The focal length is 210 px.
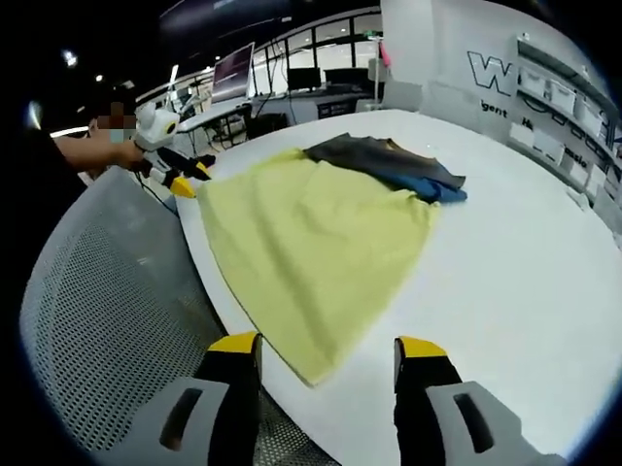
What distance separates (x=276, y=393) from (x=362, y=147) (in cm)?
38.1

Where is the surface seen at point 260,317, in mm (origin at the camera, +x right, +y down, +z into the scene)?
(-53, 66, 165)

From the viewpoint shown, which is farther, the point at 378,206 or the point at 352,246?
the point at 378,206

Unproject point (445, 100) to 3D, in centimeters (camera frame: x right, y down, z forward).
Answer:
(88.0, -101.8, 100.5)

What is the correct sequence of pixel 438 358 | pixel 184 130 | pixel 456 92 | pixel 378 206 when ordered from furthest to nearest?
pixel 456 92 > pixel 184 130 > pixel 378 206 > pixel 438 358

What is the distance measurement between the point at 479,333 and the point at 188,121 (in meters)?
0.95

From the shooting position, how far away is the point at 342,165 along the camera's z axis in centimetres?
35.1

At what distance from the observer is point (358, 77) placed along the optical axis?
2.48 metres

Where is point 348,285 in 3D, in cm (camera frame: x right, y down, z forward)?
(2.3, 3.9, 18.0)

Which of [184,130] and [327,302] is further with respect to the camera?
[184,130]

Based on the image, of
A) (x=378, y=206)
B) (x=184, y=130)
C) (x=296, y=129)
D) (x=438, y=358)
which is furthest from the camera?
(x=296, y=129)

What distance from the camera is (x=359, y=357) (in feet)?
0.45

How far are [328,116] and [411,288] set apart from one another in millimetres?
2343

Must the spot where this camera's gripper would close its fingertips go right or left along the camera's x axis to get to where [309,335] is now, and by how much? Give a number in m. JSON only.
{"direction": "left", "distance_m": 0.021}

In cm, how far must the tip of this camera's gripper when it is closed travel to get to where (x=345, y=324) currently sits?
2.7

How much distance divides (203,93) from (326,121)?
14.426 ft

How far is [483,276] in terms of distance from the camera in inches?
6.80

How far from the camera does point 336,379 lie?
0.13 m

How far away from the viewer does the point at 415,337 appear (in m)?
0.14

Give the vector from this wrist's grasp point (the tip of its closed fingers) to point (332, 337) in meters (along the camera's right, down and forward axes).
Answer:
(-0.003, 0.017, 0.017)

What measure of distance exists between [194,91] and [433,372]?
6.56 meters

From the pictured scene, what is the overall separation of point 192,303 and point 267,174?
0.26 meters

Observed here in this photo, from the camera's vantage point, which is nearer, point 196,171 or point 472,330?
point 472,330

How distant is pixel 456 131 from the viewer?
647 millimetres

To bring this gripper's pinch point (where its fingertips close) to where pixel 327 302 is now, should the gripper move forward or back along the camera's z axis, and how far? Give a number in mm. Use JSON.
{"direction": "forward", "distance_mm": 39}

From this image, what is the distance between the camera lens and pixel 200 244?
0.24 m

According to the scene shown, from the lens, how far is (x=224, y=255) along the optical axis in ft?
0.72
